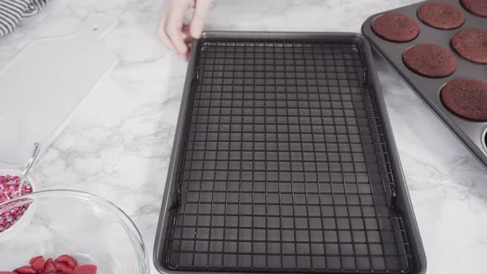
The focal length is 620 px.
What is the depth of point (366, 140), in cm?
76.2
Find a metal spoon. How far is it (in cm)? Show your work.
Location: (28, 167)
Edges: (17, 194), (38, 143)
Size in the image = sqrt((38 - 17)^2 + (194 - 143)^2) = 55 px
Physical size ≈ 6.5 cm
Depth = focal length * physical size / size in the image = 620 * 6.5 / 55 = 73.3 cm
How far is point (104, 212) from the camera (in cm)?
66.2
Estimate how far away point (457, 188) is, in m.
0.742
